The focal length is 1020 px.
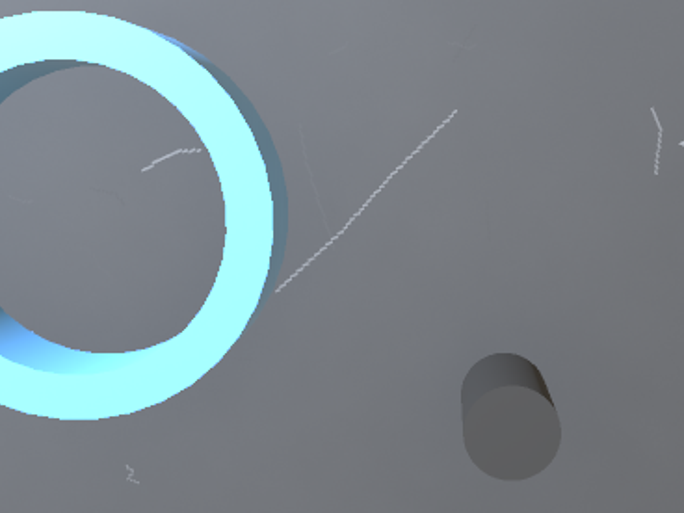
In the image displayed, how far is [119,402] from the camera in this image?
0.256 meters

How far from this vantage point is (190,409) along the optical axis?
0.280 meters

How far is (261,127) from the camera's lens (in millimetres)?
261

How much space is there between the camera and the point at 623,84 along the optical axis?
258 millimetres

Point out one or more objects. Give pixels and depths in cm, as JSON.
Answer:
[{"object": "cylinder", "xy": [508, 417], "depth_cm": 23.5}]

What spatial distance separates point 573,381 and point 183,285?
4.21 inches

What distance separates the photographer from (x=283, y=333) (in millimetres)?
275

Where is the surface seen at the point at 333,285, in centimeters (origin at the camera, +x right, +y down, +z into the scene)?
(-0.2, 0.8, 27.2)

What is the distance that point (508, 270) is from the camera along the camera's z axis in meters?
0.267

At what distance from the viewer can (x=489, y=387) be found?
0.238 metres

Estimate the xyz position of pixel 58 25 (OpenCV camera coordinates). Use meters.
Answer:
(-0.066, -0.054, 0.246)

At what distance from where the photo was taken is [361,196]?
0.268 m
